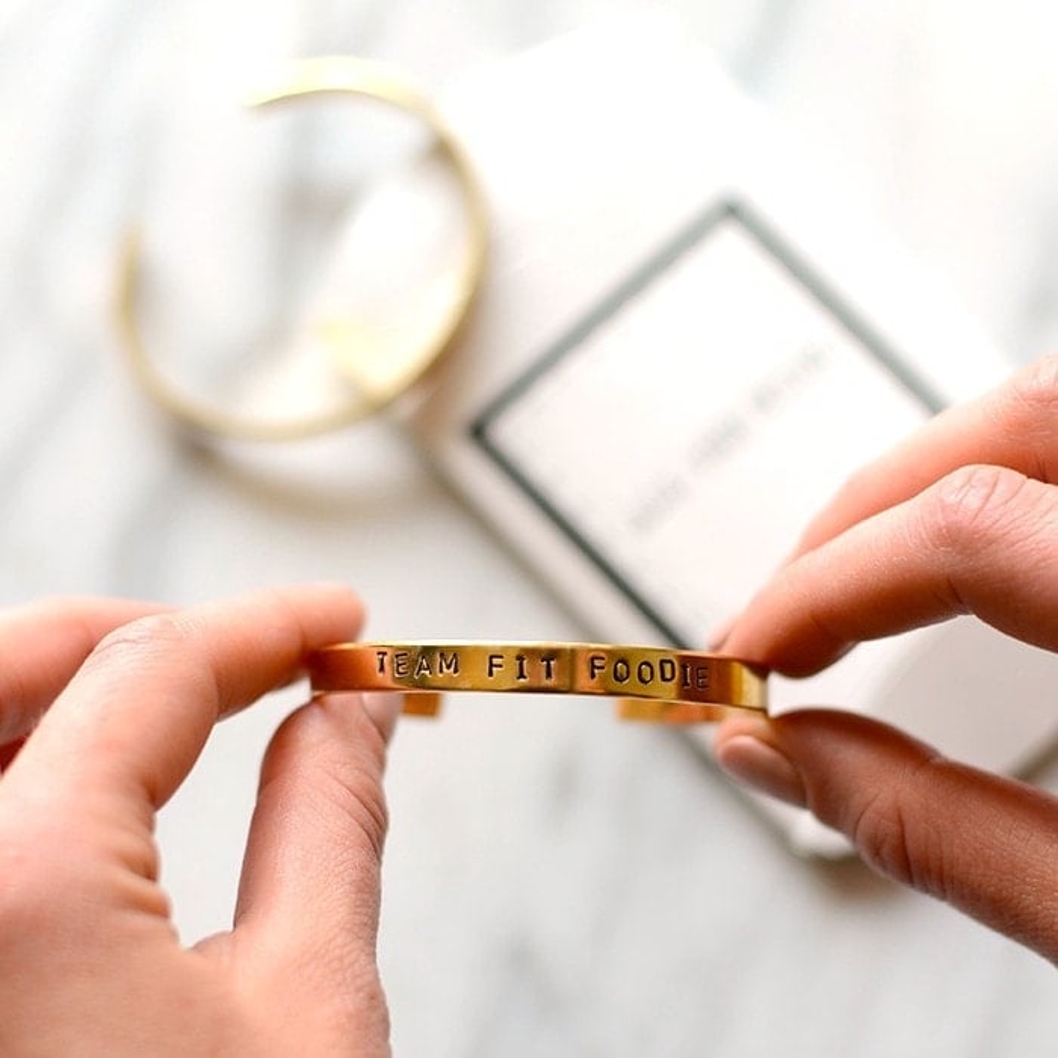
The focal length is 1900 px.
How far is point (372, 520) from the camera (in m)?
0.33
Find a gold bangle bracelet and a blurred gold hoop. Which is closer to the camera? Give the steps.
Gold bangle bracelet: at (549, 671), depth ≈ 21.8 cm
Blurred gold hoop: at (372, 368), depth ≈ 32.8 cm
Compare the depths: 21.8 < 32.8
Closer: gold bangle bracelet
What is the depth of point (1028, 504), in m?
0.23
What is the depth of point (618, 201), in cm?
33.2
